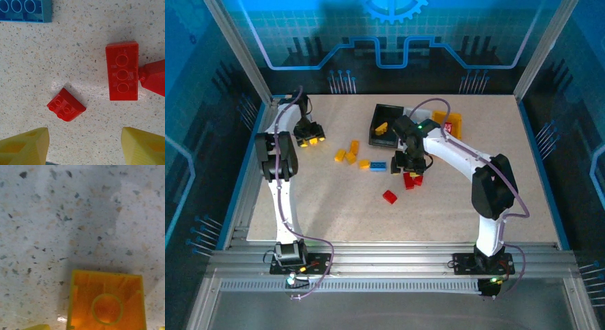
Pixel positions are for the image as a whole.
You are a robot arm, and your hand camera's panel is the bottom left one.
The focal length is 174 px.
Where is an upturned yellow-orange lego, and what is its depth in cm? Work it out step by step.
Position in the image: (107, 311)
Edge pixels: (68, 309), (144, 311)
Size in pixels = √((144 − 68)² + (311 − 309)²) = 76 px
Physical size ≈ 3.3 cm
Distance = focal length × physical size ÷ size in pixels = 174 × 3.3 ÷ 76 = 7.6 cm
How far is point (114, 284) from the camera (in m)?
0.08
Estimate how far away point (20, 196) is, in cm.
7.0
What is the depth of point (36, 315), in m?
0.09
